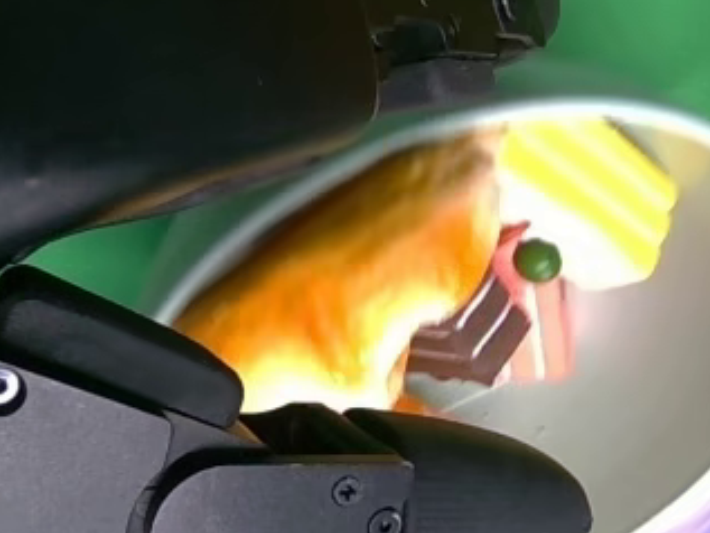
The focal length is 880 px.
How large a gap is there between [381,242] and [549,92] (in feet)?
0.156

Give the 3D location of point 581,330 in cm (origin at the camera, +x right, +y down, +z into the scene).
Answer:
(8.2, 2.3, 31.5)

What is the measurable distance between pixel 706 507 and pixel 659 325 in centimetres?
22.7

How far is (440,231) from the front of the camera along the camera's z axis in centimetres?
16.1

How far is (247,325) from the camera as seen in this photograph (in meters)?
0.166

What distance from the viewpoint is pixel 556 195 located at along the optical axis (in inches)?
8.94

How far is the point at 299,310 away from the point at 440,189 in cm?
3.4

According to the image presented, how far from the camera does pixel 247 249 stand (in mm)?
171

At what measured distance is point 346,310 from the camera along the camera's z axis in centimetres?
16.2

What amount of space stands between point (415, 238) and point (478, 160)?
2.0cm

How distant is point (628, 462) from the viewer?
0.306 m

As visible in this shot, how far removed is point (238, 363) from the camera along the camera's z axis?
16.7 centimetres

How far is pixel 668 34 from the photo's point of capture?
28.5cm

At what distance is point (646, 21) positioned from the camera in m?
0.280

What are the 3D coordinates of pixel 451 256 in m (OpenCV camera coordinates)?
(0.018, -0.002, 0.162)

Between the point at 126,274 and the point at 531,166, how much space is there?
0.146 meters

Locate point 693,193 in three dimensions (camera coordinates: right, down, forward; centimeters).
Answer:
(9.6, -2.1, 25.0)
